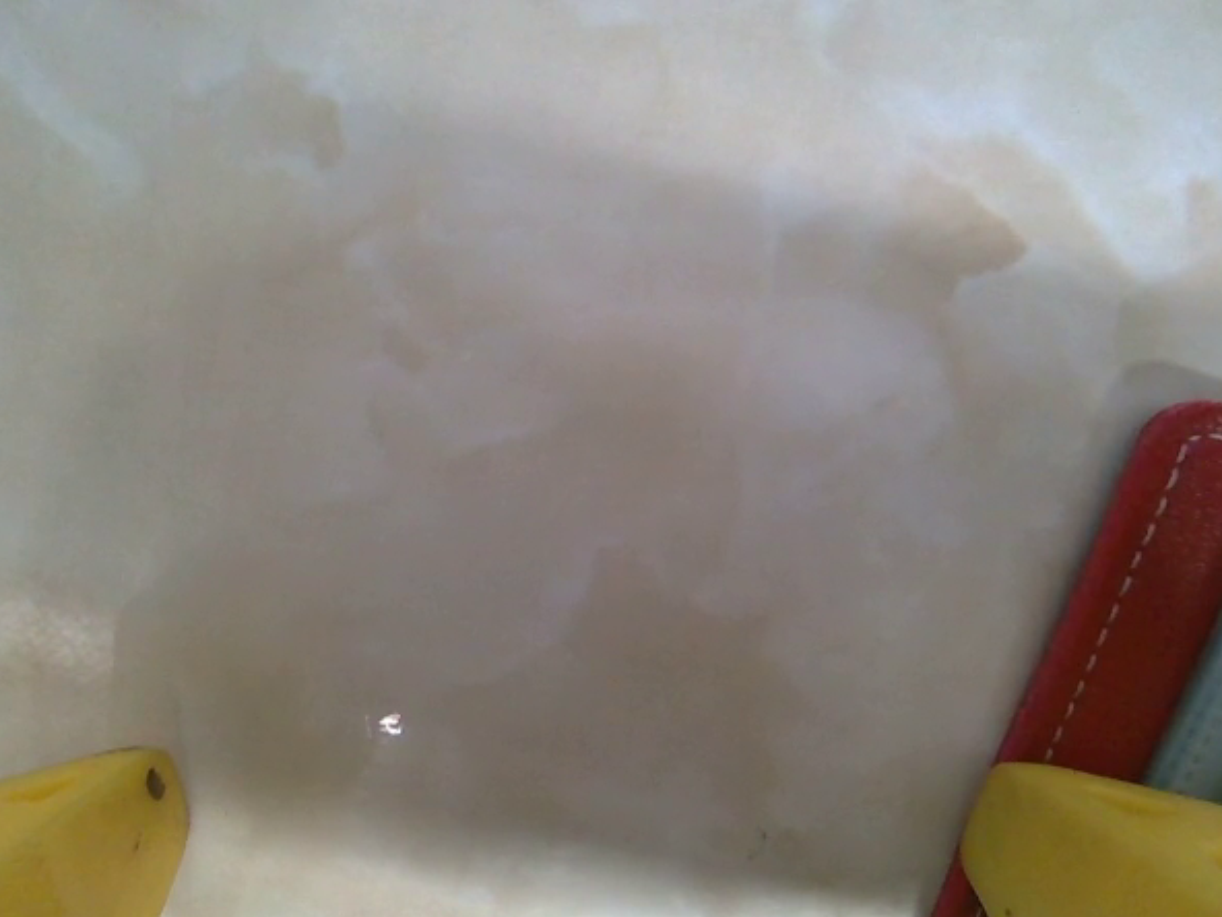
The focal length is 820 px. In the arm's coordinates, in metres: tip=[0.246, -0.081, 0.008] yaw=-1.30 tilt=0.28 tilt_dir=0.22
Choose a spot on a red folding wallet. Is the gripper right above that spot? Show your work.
Red folding wallet: at (1171, 546)
Spot straight below the gripper: (583, 794)
Error right in the picture ≈ 0.060 m
Error up in the picture ≈ 0.031 m
Picture right, in the arm's axes = (cos(yaw), sin(yaw)) = (cos(-1.30), sin(-1.30)) = (0.267, -0.964)
Picture up, in the arm's axes = (-sin(yaw), cos(yaw)) = (0.964, 0.267)
Move = error right × picture right + error up × picture up = 0.060 × (0.267, -0.964) + 0.031 × (0.964, 0.267) = (0.046, -0.050) m
New position = tip + move = (0.246, -0.081) + (0.046, -0.050) = (0.292, -0.131) m
Length of the move = √(0.046² + (-0.050)²) = 0.068 m
Lined up (within 0.02 m)? 0.068 ≥ 0.02, so no
